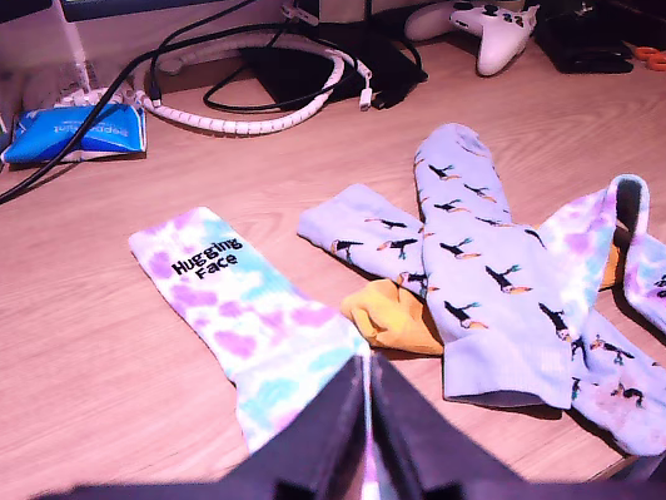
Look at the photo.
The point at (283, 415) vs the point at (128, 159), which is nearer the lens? point at (283, 415)
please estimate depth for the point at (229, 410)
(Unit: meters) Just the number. 0.333
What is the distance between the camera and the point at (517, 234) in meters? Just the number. 0.376
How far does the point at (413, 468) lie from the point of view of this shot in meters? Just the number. 0.082
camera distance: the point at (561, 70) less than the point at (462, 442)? No.
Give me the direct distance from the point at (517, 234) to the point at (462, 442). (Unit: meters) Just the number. 0.307
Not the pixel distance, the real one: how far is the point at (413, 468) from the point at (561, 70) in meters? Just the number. 0.689
